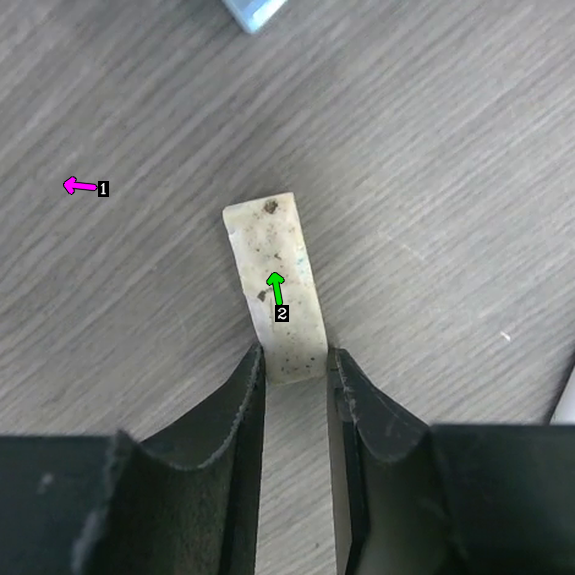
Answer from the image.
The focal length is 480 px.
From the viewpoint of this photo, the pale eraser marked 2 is 5.4 inches away.
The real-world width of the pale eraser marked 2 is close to 0.8 inches.
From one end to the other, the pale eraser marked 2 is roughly 2.2 inches.
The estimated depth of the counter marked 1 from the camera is 5.5 inches.
